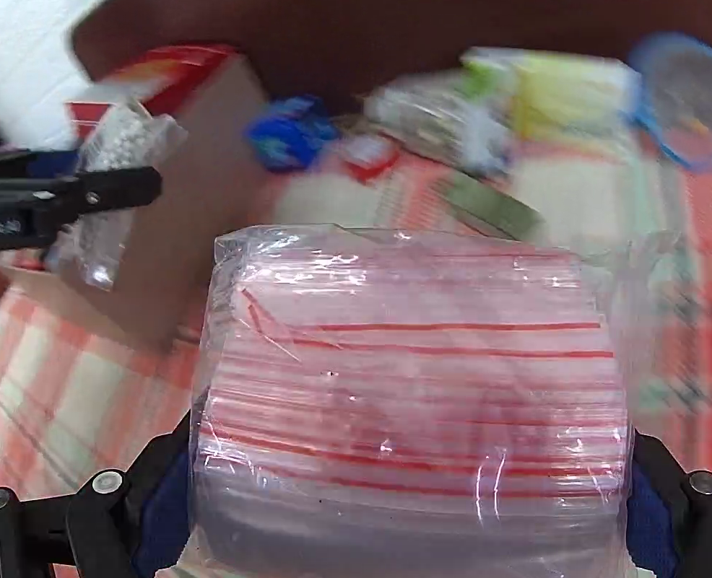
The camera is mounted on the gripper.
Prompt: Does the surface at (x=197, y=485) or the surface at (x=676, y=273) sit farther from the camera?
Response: the surface at (x=676, y=273)

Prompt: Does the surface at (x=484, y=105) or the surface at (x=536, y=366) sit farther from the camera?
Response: the surface at (x=484, y=105)

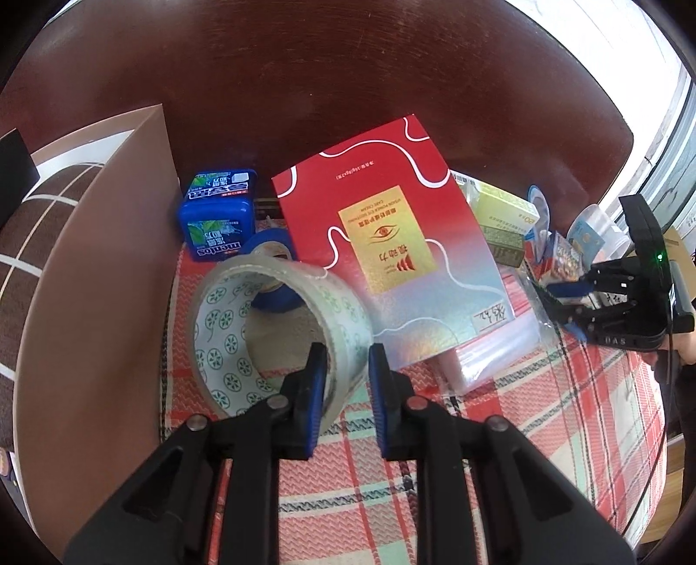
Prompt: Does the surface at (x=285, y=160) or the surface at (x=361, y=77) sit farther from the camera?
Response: the surface at (x=285, y=160)

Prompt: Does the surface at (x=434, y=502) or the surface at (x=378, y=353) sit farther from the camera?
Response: the surface at (x=378, y=353)

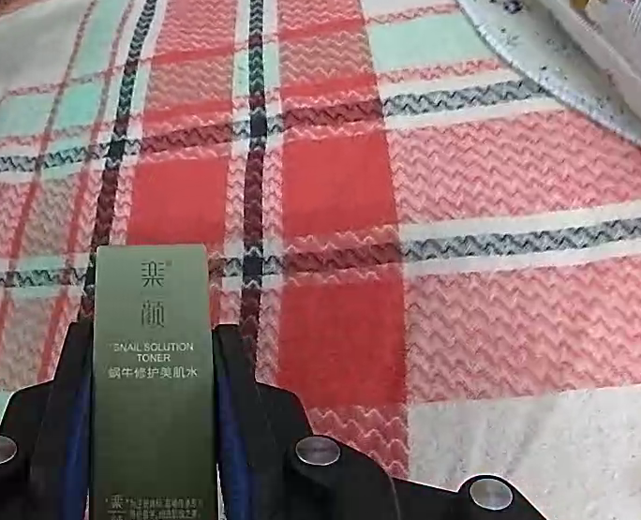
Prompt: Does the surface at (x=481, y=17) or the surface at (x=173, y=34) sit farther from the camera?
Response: the surface at (x=173, y=34)

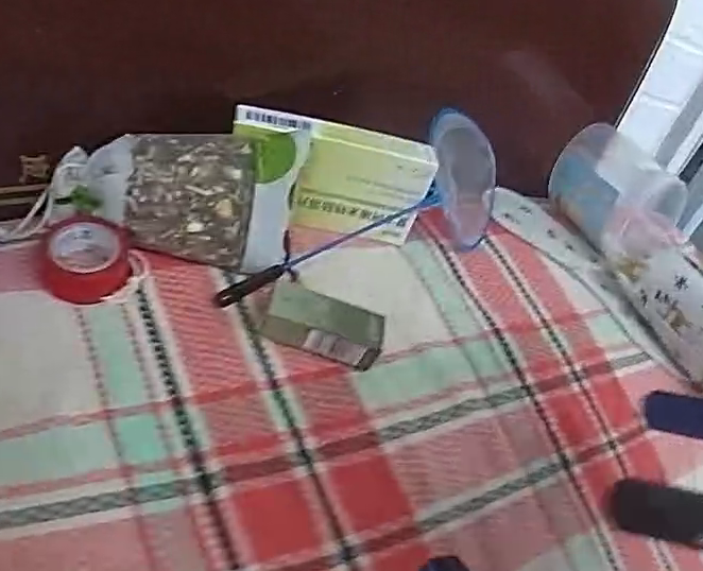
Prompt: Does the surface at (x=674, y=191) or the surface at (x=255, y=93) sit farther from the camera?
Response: the surface at (x=674, y=191)

